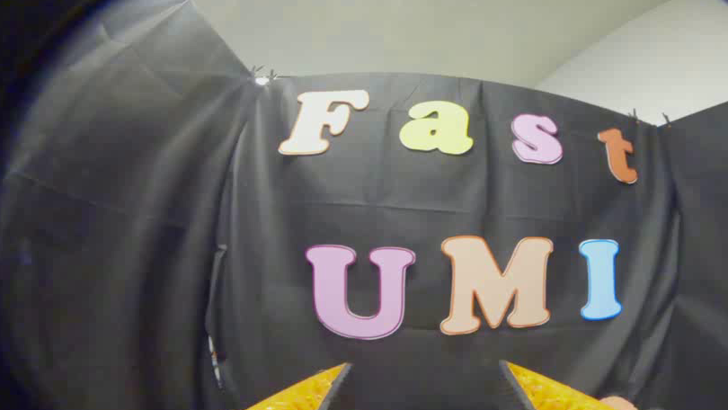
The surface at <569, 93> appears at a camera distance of 192 centimeters.
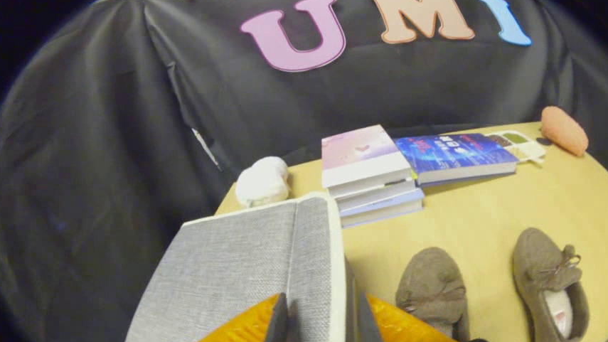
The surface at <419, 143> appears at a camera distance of 52 centimeters.
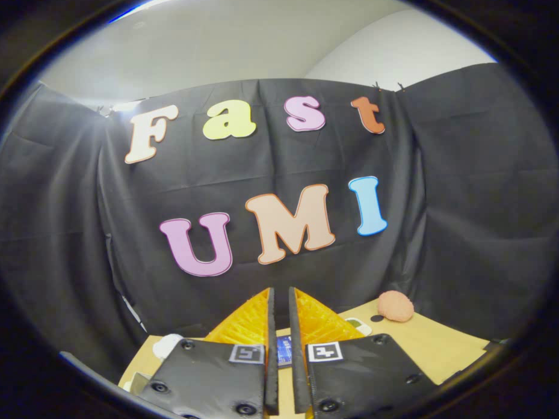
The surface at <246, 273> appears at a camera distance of 84 centimeters.
